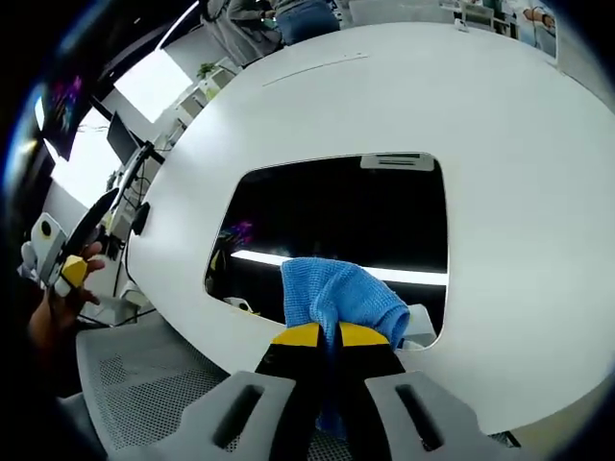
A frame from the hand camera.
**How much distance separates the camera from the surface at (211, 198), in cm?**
The camera is 26.9 centimeters from the surface at (211, 198).

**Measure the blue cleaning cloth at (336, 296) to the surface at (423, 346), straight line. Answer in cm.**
Best guess: 7.1 centimeters.

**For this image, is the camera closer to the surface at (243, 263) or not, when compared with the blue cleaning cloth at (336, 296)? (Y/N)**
N

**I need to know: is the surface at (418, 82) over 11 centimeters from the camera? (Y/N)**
Y

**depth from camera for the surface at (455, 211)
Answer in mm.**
The surface at (455, 211) sits about 130 millimeters away.

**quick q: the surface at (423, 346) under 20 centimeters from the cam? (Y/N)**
Y

